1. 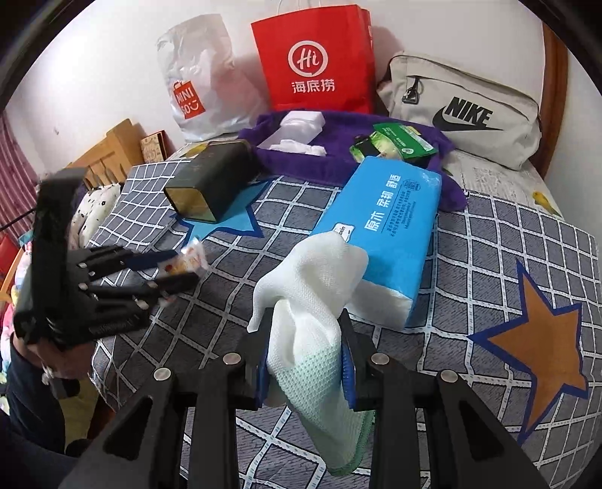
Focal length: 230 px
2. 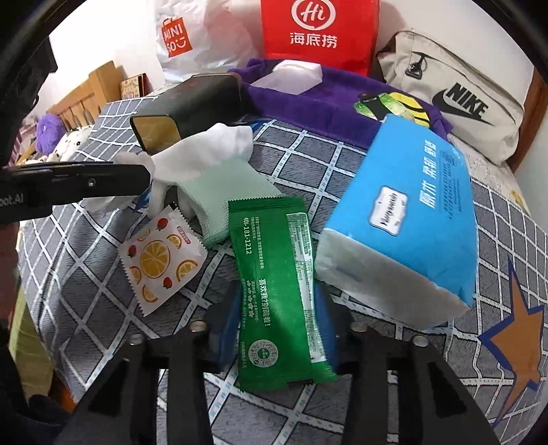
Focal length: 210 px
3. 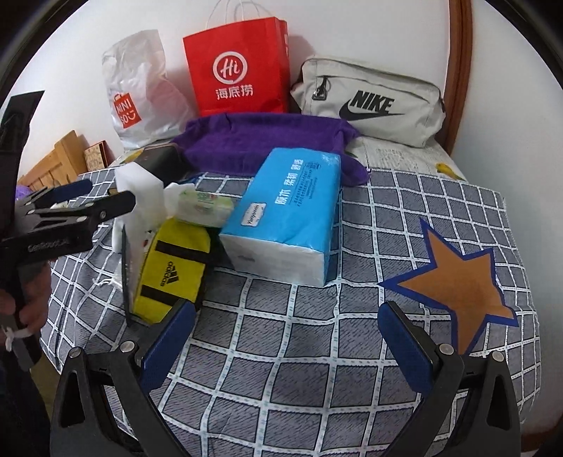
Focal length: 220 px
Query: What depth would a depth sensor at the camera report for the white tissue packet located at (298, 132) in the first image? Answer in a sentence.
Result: The depth is 14.2 inches.
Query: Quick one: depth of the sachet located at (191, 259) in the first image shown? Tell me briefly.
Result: 8.3 inches, roughly.
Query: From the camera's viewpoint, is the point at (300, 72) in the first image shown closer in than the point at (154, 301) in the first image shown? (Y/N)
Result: N
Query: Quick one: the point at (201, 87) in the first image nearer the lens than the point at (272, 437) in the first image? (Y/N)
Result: N
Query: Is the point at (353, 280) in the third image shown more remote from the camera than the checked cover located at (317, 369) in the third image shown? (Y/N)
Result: Y
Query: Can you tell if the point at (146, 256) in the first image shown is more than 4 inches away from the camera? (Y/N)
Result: Y
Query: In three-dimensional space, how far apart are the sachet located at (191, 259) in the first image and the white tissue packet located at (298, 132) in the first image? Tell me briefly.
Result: Approximately 11.1 inches.
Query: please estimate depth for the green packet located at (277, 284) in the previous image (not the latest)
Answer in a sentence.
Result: I'd estimate 4.7 inches.
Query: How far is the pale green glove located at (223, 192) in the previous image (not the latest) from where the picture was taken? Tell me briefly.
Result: Depth: 5.9 inches.
